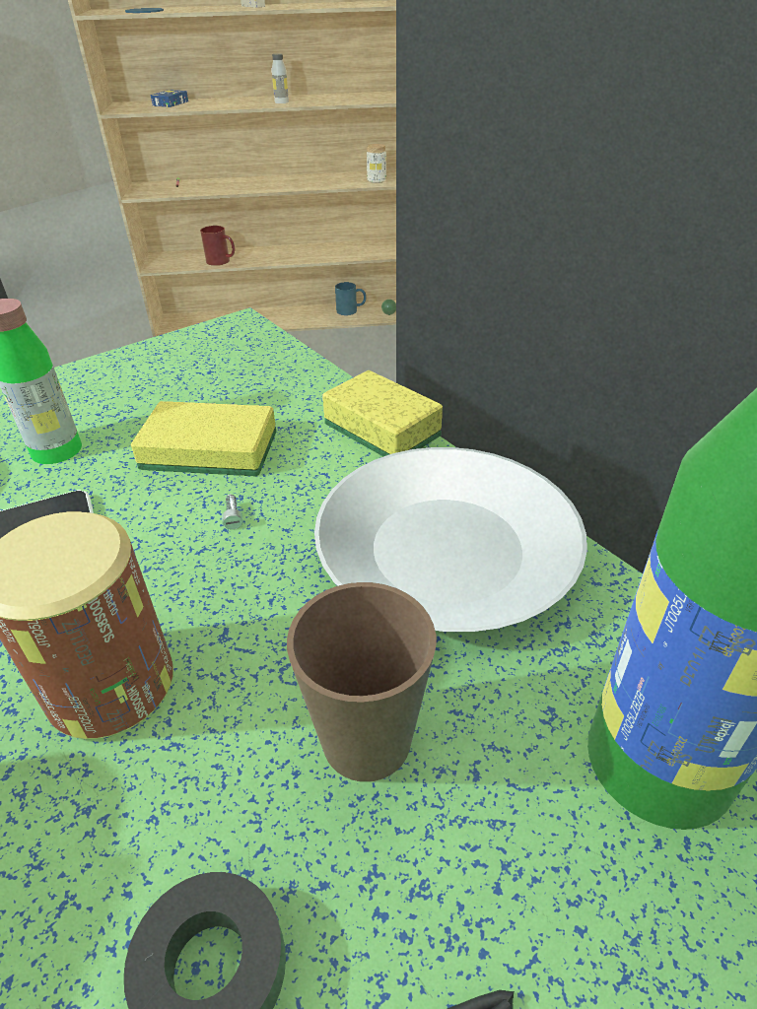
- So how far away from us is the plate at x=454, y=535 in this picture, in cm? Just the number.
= 49.4
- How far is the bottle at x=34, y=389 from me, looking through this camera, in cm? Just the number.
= 53.2
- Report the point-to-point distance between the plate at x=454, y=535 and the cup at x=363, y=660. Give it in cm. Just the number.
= 15.3
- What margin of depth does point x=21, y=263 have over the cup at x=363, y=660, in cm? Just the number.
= 259.4
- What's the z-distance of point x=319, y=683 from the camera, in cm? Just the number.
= 35.7
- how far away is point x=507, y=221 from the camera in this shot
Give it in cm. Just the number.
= 73.7
